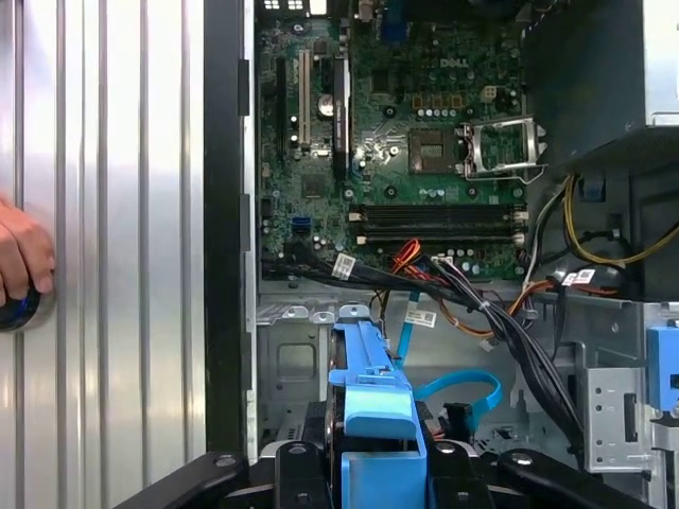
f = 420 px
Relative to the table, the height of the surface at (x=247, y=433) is 6.6 in.
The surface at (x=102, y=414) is 0.0 in above the table.
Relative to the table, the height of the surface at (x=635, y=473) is 5.9 in.
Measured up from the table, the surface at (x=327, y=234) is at 0.7 in.
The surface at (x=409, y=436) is 11.5 in above the table.
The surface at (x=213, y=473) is 11.8 in above the table.
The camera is 15.8 in above the table.
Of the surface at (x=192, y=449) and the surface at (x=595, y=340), the surface at (x=595, y=340) is higher.
